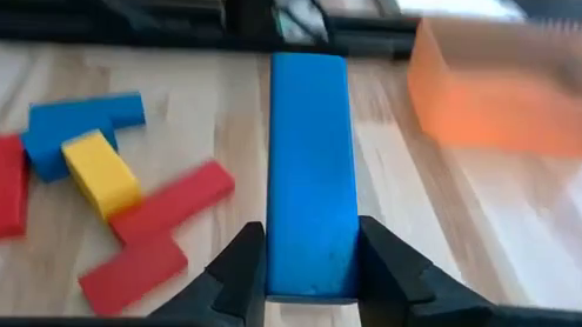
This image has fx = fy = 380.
Q: If a scanner read the photo column by column starting from the left, which would it reach first: the red block at (116, 284) or the blue block at (313, 212)?
A: the red block
Q: Of the statements the blue block at (313, 212) is nearer or the red block at (116, 284) is nearer, regarding closeness to the lens, which one is an error?
A: the red block is nearer
Q: If an editor dragged the two together until they overlapped, respecting occlusion by depth, which of the blue block at (313, 212) or the red block at (116, 284) would stay fully visible?
A: the blue block
Q: If I poke the yellow block at (104, 177) on its left side, will it slide toward the centre of the photo?
A: yes
Q: A horizontal line sweeps up the photo from the bottom edge. Which of the yellow block at (104, 177) or the red block at (116, 284) does it touch first?
A: the red block
